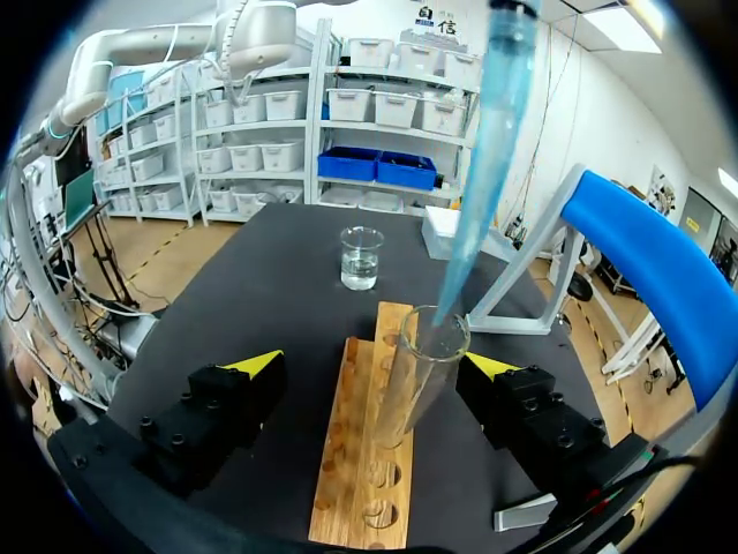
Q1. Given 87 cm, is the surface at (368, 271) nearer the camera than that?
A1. yes

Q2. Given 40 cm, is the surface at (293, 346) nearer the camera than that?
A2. yes

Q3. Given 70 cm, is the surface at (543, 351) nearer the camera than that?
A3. yes

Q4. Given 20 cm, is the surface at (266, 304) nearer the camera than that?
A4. no

